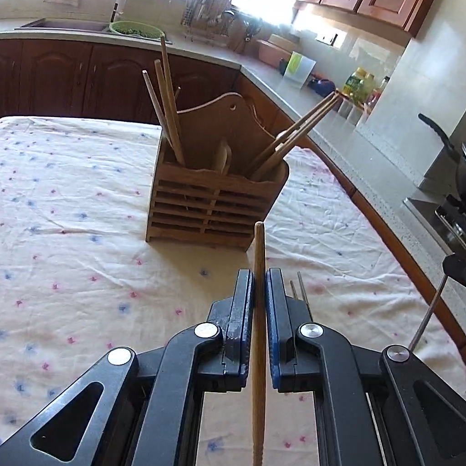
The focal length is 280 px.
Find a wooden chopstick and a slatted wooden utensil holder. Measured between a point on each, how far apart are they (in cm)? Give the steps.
Wooden chopstick: pixel (258, 372), depth ≈ 10.6 cm
Slatted wooden utensil holder: pixel (200, 205), depth ≈ 31.4 cm
Difference in the image plane ≈ 9.6 cm
Depth difference = 31.4 - 10.6 = 20.8 cm
Total distance = √(difference in the image plane² + depth difference²) = √(9.6² + 20.8²) = 22.9 cm
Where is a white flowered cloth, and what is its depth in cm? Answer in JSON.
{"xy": [40, 273], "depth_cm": 22.7}
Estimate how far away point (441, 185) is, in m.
0.83
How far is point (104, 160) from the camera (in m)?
0.41
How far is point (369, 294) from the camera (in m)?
0.41
